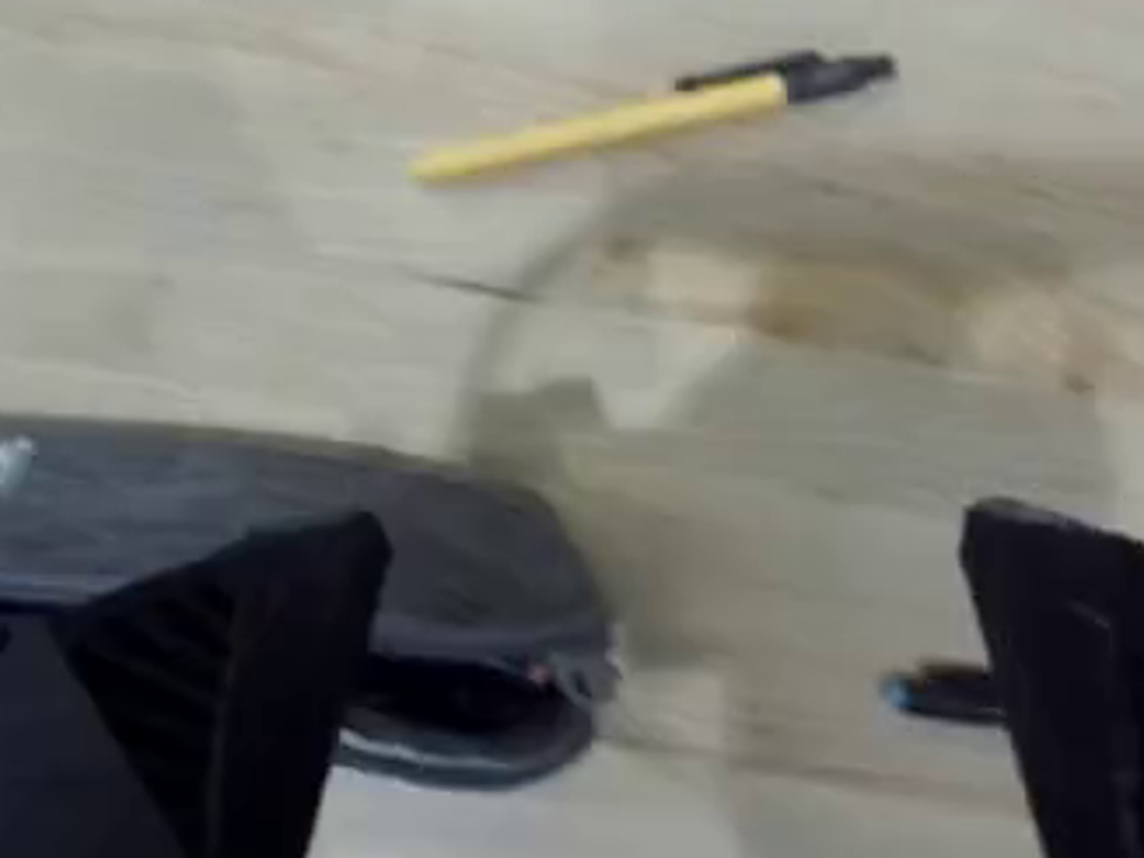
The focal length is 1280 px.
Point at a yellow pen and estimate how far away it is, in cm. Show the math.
Pixel: (781, 82)
Opposite edges: (413, 162), (891, 59)
Size in the image = √((891 − 413)² + (162 − 59)²) = 489 px
True size ≈ 14.4 cm
Depth = focal length × true size ÷ size in the image = 1280 × 14.4 ÷ 489 = 37.7 cm
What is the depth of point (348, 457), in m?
0.39
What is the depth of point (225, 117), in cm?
38.2
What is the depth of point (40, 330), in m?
0.39
